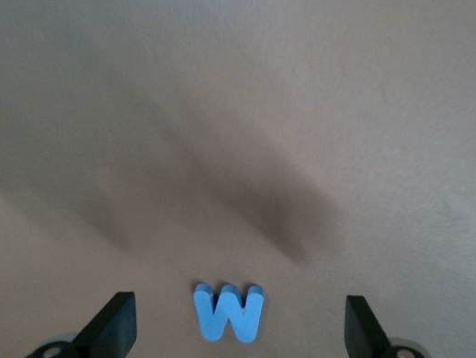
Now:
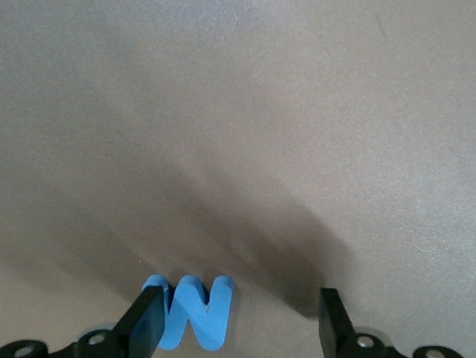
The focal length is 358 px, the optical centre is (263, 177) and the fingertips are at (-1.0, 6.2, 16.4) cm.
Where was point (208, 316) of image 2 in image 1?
[244, 316]
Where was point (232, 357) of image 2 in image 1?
[264, 348]
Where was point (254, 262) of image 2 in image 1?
[282, 271]
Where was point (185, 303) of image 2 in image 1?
[226, 306]
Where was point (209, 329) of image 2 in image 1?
[244, 326]
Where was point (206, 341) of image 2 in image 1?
[242, 336]
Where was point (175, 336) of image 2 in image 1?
[218, 331]
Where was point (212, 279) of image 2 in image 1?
[247, 288]
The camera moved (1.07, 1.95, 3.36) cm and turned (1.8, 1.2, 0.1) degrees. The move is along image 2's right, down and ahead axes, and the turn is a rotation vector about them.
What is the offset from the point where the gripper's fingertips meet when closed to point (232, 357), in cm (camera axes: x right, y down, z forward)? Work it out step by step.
Same point in image 1: (264, 348)
Lens distortion: small
With the camera's turn undone = (264, 348) rotated by (-1.8, -1.2, -0.1) degrees = (257, 362)
Parallax in x = 257 - 232 = 25 px
Pixels from centre = 257 - 263 = -6 px
Depth = (focal length * move right - pixels from centre * move ahead) / parallax = (358 * 1.07 - (-6) * 3.36) / 25 = (383.06 - (-20.16)) / 25 = 403.22 / 25 = 16.1 cm
Right of the camera = (x - centre x) * depth / focal length = (232 - 263) * 16.1 / 358 = -1.4 cm
Down from the camera = (y - centre y) * depth / focal length = (357 - 177) * 16.1 / 358 = 8.1 cm
From the fingertips = (right, down, depth) - fingertips = (-1.4, 8.1, 16.1) - (-1.0, 6.2, 16.4) = (-0.4, 1.9, -0.3) cm
Between the fingers? no
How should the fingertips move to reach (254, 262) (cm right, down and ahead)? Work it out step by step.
Same point in image 1: (282, 271)
Lens distortion: small
With the camera's turn undone = (282, 271) rotated by (-1.8, -1.2, -0.1) degrees = (275, 283)
Parallax in x = 275 - 254 = 21 px
Pixels from centre = 275 - 263 = 12 px
Depth = (focal length * move right - pixels from centre * move ahead) / parallax = (358 * 1.07 - 12 * 3.36) / 21 = (383.06 - 40.32) / 21 = 342.74 / 21 = 16.3 cm
Right of the camera = (x - centre x) * depth / focal length = (254 - 263) * 16.3 / 358 = -0.4 cm
Down from the camera = (y - centre y) * depth / focal length = (262 - 177) * 16.3 / 358 = 3.9 cm
From the fingertips = (right, down, depth) - fingertips = (-0.4, 3.9, 16.3) - (-1.0, 6.2, 16.4) = (0.6, -2.3, -0.1) cm
Between the fingers? no
